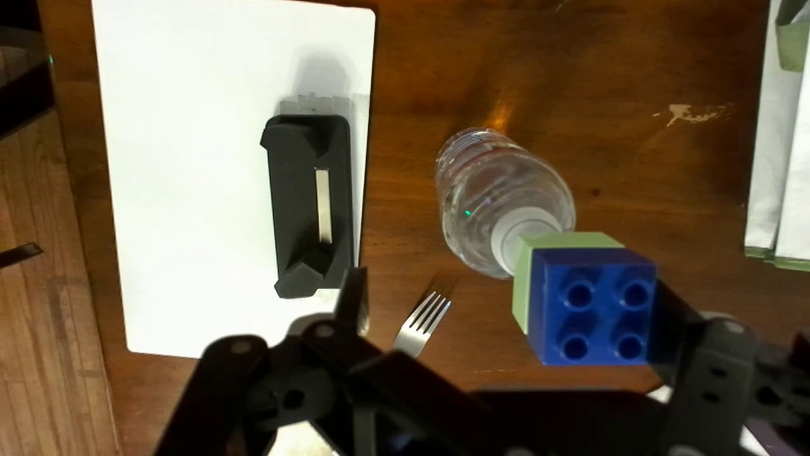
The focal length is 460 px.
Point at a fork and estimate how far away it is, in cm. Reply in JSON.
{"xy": [423, 320], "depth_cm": 41.0}
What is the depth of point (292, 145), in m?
0.311
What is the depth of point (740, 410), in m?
0.082
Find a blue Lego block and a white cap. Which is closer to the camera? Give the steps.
Blue Lego block: at (591, 293), depth ≈ 12.8 cm
White cap: at (527, 220), depth ≈ 18.2 cm
Comparison: 12.8 < 18.2
Closer: blue Lego block
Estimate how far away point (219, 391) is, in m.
0.092
